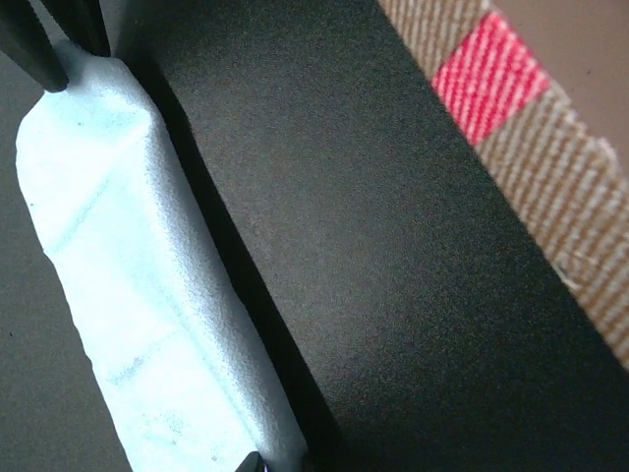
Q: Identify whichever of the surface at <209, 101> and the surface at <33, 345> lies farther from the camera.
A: Between the surface at <209, 101> and the surface at <33, 345>, the one lying at greater depth is the surface at <33, 345>.
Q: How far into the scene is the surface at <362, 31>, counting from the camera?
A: From the lens, the surface at <362, 31> is about 100 millimeters away.
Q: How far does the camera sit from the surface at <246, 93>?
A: The camera sees the surface at <246, 93> at a depth of 111 millimeters.
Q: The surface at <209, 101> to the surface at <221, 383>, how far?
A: The real-world distance between the surface at <209, 101> and the surface at <221, 383> is approximately 76 millimeters.
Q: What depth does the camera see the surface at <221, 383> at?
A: From the viewpoint of this photo, the surface at <221, 383> is 109 millimeters away.
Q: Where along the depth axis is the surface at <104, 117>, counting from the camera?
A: The surface at <104, 117> appears at a camera distance of 119 millimeters.
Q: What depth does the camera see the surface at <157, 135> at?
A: The image puts the surface at <157, 135> at a depth of 114 millimeters.
